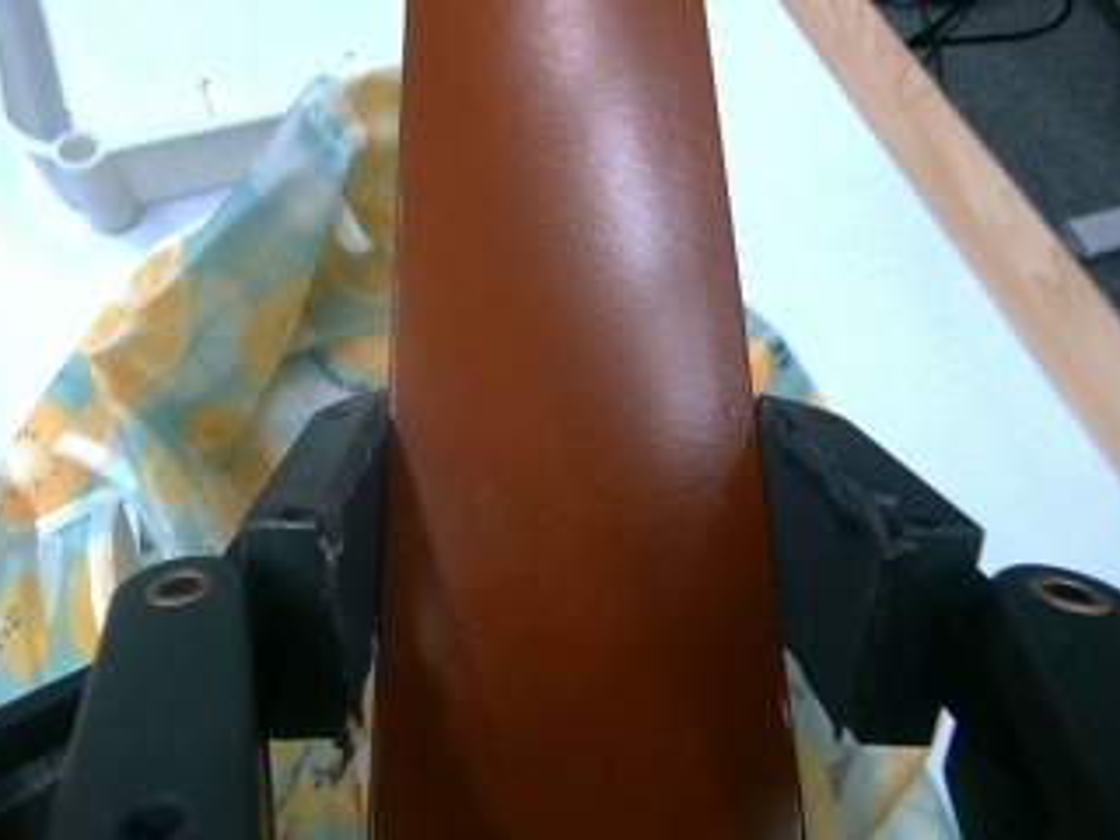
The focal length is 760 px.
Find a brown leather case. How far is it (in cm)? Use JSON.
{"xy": [582, 677], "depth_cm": 8.2}
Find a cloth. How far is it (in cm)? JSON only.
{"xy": [243, 334], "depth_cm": 21.8}
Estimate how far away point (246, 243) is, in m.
0.20
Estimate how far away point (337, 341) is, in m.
0.28
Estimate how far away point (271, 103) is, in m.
0.32
